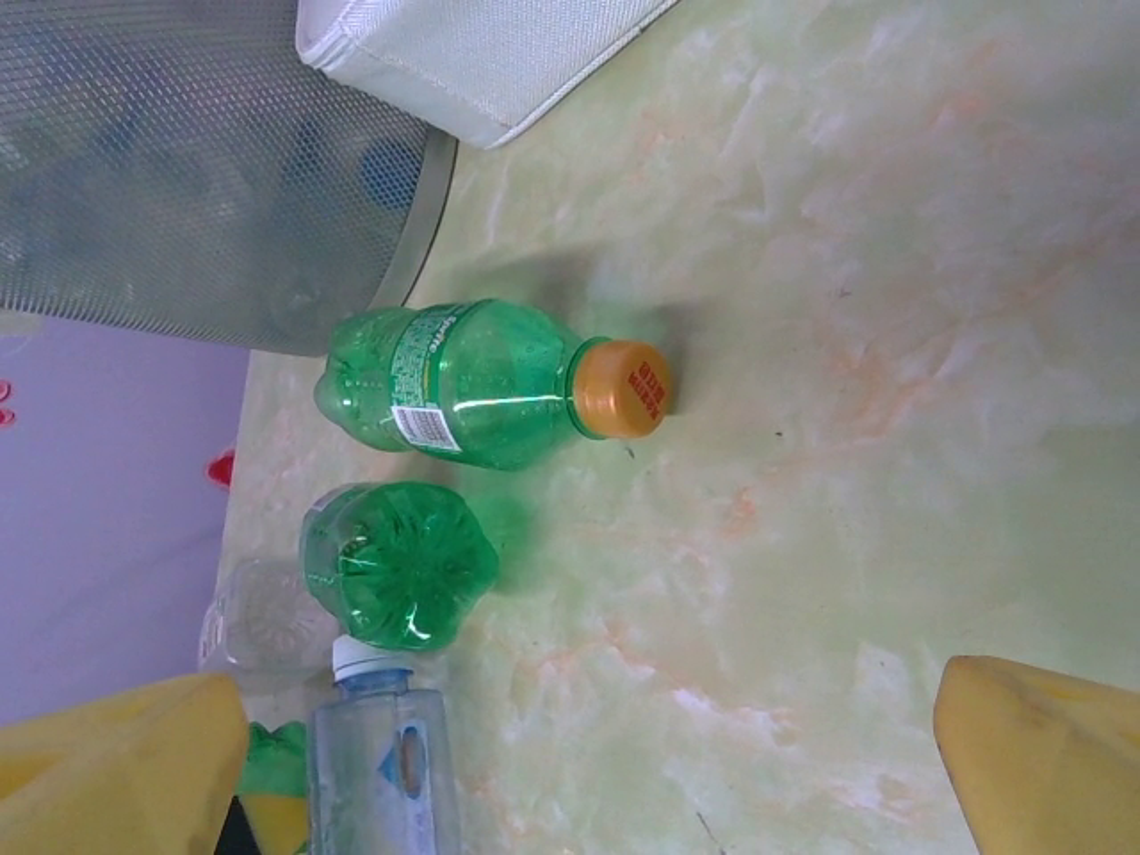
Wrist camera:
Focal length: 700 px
1. If the picture loses rows of pixels from its top, does the white cap at (353, 658) outlast the orange-capped green plastic bottle at (488, 383)?
A) no B) yes
B
2. If pixel rows were numbered from the bottom of the photo upward, which of the orange-capped green plastic bottle at (488, 383) or the white cap at (353, 658) would sit on a lower-numbered row?
A) the orange-capped green plastic bottle B) the white cap
B
